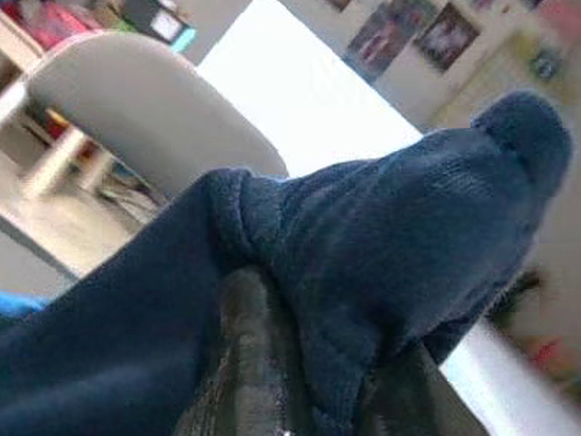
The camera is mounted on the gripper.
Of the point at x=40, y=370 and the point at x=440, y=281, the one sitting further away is the point at x=40, y=370.
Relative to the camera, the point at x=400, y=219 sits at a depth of 6.6 cm.
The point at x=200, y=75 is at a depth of 84.5 cm.
